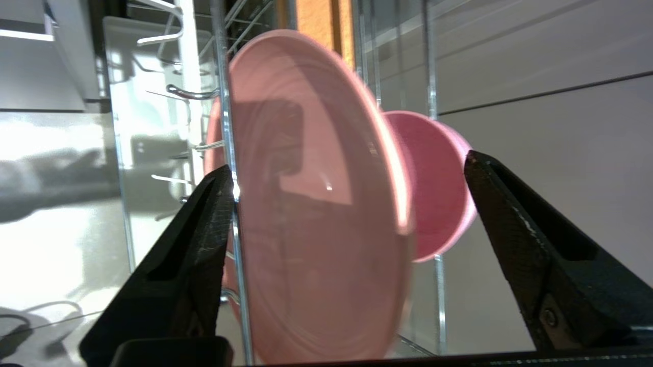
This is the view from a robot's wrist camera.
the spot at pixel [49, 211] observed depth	22.1 inches
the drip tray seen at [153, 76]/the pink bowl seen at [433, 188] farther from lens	The drip tray
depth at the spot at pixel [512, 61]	13.6 inches
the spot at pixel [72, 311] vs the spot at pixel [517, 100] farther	The spot at pixel [72, 311]
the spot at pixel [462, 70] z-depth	15.6 inches
